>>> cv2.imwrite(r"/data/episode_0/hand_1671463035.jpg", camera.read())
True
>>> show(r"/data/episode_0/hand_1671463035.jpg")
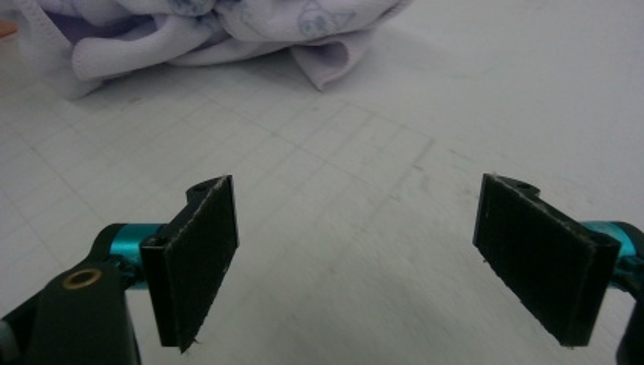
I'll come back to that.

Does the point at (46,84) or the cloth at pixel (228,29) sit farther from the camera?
point at (46,84)
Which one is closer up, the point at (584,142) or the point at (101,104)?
point at (584,142)
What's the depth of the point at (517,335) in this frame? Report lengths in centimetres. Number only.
11.7
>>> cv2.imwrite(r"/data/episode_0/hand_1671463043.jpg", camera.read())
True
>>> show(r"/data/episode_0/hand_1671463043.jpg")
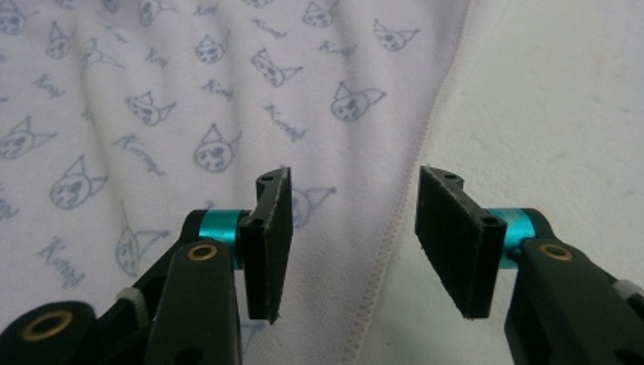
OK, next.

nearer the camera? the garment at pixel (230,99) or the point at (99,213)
point at (99,213)
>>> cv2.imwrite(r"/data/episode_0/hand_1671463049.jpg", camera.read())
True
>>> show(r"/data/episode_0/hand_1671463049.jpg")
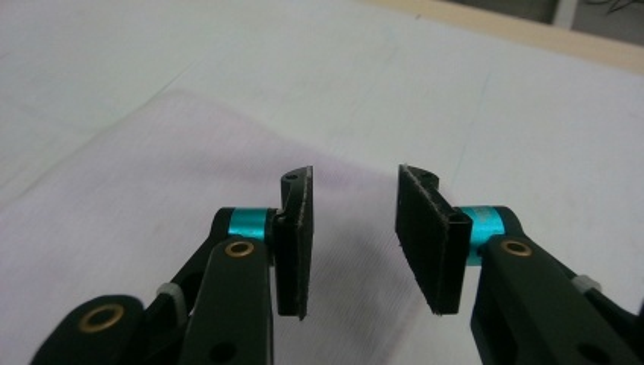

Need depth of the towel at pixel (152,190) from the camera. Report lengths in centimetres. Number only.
18.6
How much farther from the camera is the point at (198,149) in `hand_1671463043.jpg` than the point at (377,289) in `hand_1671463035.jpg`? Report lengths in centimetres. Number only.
2.9
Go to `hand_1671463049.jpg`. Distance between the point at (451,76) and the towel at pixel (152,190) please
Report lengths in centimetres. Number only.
21.2
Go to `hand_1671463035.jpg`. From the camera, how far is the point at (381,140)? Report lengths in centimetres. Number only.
18.5
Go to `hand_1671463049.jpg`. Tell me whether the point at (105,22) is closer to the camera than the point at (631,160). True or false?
false
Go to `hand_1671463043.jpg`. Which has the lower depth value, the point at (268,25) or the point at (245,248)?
point at (245,248)
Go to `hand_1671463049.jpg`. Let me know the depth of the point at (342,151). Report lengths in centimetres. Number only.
20.0
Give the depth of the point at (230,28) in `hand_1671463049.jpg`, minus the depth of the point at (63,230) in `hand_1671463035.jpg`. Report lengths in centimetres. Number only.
11.5
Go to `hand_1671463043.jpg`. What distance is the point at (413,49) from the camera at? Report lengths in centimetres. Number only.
18.7
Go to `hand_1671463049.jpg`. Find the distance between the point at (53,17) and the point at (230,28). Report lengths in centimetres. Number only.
15.9
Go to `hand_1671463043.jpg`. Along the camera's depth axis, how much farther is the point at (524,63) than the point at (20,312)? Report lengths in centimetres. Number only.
4.9
